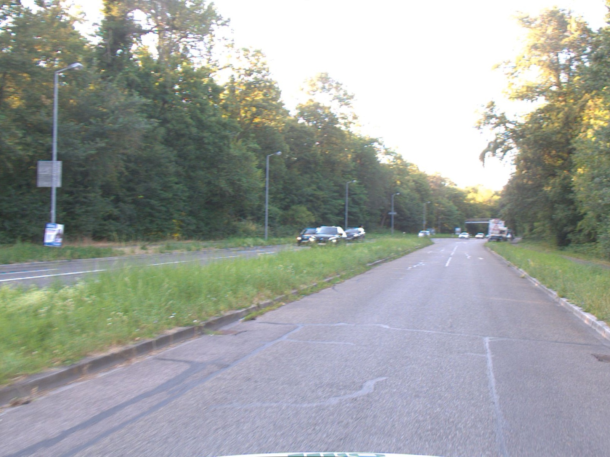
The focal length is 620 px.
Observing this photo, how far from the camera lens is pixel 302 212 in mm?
75014

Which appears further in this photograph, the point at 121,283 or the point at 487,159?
the point at 487,159

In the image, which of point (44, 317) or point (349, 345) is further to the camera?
point (349, 345)

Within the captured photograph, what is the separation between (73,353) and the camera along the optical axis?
21.1ft

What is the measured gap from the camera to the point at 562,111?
51067 mm

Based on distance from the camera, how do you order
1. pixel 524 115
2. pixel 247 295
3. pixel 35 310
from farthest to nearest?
pixel 524 115 → pixel 247 295 → pixel 35 310

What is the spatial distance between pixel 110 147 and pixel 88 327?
25.7m

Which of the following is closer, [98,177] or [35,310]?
[35,310]

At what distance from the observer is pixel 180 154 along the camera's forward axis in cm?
4399

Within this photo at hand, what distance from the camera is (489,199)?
188ft

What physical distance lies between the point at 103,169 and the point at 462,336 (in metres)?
25.9

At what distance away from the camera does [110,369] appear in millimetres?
6722

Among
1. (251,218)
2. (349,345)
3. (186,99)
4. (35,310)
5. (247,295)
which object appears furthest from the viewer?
(251,218)

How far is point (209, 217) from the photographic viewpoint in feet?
164

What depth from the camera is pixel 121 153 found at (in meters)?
38.7

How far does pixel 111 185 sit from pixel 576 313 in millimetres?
29886

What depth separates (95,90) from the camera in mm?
28907

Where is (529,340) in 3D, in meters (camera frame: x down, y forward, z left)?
(1.59, 9.17, -3.34)

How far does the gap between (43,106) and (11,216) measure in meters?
7.91

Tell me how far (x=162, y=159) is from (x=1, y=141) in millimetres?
14939

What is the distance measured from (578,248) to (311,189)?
37.5 metres

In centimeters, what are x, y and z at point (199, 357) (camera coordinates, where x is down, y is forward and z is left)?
(148, 742, 127)

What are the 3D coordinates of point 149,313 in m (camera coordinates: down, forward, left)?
(1.15, 8.73, 2.20)
